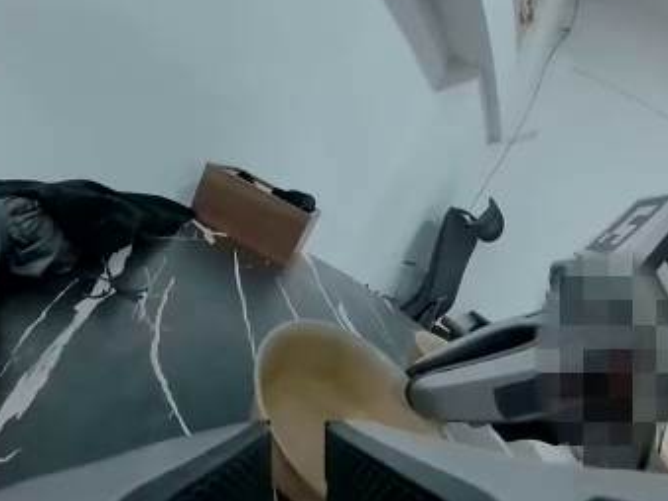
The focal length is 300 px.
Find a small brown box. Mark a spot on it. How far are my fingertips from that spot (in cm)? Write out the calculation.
Where the fingertips would meet: pixel (313, 415), depth ≈ 11.0 cm
Small brown box: pixel (257, 219), depth ≈ 47.4 cm
Forward = object depth - fingertip depth = 47.4 - 11.0 = 36.4 cm
Right of the fingertips ≈ -6.6 cm
Down from the fingertips ≈ -14.9 cm
Total distance = √(forward² + right² + down²) = √(36.4² + (-6.6)² + (-14.9)²) = 39.9 cm
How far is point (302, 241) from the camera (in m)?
0.512
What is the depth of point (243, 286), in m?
0.365
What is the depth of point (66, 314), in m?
0.191
